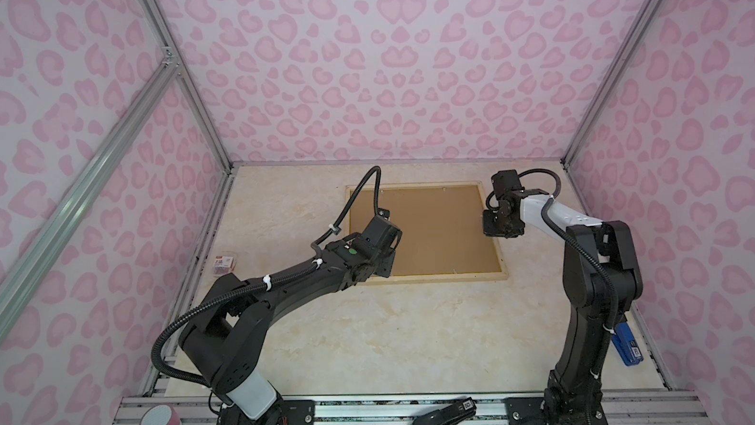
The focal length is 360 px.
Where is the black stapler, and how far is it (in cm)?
(428, 423), 69.2 cm
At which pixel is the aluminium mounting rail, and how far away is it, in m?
(660, 421), 0.747 m
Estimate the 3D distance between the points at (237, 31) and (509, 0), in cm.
68.7
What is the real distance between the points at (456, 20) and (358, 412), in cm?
95.2
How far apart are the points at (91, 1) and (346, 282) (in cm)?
73.7
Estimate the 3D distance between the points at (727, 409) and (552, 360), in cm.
31.6
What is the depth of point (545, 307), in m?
0.909
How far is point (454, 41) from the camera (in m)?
0.946
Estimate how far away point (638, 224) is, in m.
0.959
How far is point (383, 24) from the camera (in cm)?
91.5
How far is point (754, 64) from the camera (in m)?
0.661
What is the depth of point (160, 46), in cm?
90.5
